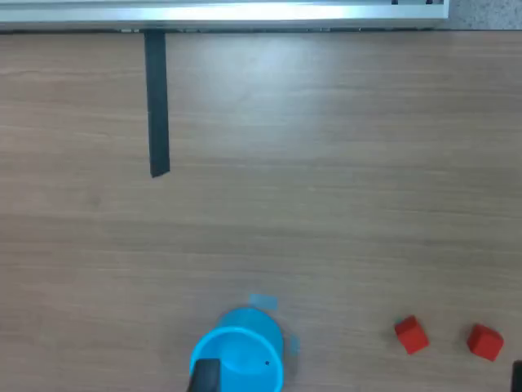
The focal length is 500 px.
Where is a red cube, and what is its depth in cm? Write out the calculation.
Location: (412, 336)
Opposite edges: (400, 341), (422, 329)
Apparent size = √((422 - 400)² + (341 - 329)²) = 25 px
Actual size ≈ 2.6 cm
Depth = focal length · actual size / apparent size = 500 · 2.6 / 25 = 52.0 cm
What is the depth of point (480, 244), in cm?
53.2
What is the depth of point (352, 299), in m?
0.564
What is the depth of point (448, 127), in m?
0.514
